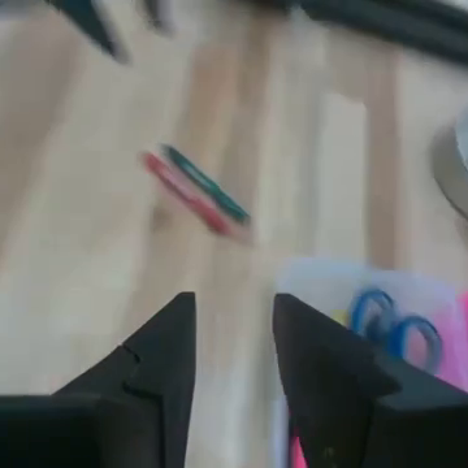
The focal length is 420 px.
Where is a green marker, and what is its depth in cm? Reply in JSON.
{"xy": [196, 176], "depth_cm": 33.6}
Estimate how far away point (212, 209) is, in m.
0.327
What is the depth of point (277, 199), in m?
0.345
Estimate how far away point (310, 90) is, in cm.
40.5
